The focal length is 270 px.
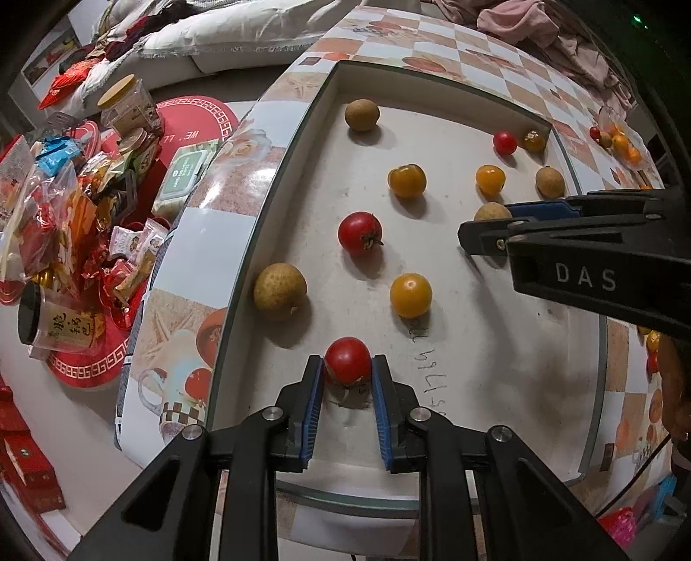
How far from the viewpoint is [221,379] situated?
0.332ft

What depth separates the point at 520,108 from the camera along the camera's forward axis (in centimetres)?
15.8

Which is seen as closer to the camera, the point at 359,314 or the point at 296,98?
the point at 359,314

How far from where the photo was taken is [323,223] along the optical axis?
0.15m

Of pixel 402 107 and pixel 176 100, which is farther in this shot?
pixel 176 100

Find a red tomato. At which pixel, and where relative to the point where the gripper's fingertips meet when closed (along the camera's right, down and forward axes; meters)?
(348, 360), offset (0.000, -0.007, -0.019)

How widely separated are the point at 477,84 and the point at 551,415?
34.0cm

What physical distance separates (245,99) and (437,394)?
1.35 metres

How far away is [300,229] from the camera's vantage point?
15.0cm

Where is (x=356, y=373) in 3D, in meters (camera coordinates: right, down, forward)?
(0.003, 0.034, 0.111)

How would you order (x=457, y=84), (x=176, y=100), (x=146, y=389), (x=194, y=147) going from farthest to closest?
(x=176, y=100) → (x=194, y=147) → (x=457, y=84) → (x=146, y=389)

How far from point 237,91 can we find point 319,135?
4.213 feet

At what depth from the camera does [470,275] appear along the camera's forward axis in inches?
5.65

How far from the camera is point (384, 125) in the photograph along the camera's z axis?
17.8cm

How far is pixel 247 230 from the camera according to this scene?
15.4 cm

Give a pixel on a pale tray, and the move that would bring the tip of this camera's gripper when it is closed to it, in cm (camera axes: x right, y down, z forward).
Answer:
[497,389], offset (8.4, 1.8, -0.4)

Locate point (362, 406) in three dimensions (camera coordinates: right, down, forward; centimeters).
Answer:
(0.7, 5.5, 12.4)

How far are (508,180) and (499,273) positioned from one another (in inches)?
3.44

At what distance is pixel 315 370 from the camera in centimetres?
10.4
